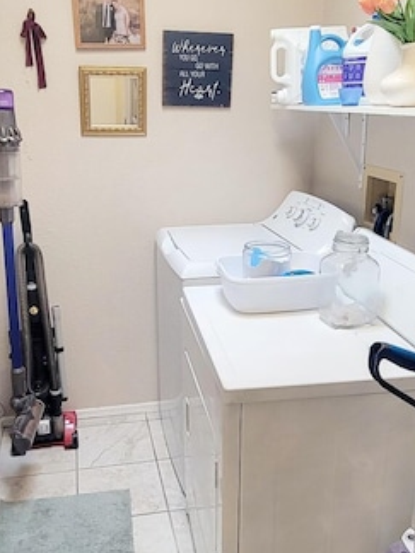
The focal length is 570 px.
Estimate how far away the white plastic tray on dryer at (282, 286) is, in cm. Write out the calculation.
Edge pixels: (219, 286), (332, 286)
Physical size ≈ 34.0 cm
Size in the image = 332 − 219 = 113 px
Depth = focal length × physical size / size in the image = 570 × 34.0 / 113 = 171.5 cm
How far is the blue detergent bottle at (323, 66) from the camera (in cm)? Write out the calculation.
Edge pixels: (326, 28), (319, 106)
Physical size ≈ 27.3 cm
Size in the image = √((326 − 319)² + (106 − 28)²) = 78 px
Depth = focal length × physical size / size in the image = 570 × 27.3 / 78 = 199.5 cm
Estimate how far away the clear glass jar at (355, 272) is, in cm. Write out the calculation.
Edge pixels: (352, 229), (351, 328)
Physical size ≈ 29.9 cm
Size in the image = √((352 − 351)² + (328 − 229)²) = 99 px
Depth = focal length × physical size / size in the image = 570 × 29.9 / 99 = 172.2 cm
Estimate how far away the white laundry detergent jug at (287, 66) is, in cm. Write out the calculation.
Edge pixels: (290, 27), (281, 104)
Physical size ≈ 29.4 cm
Size in the image = √((290 − 281)² + (104 − 27)²) = 78 px
Depth = focal length × physical size / size in the image = 570 × 29.4 / 78 = 214.8 cm
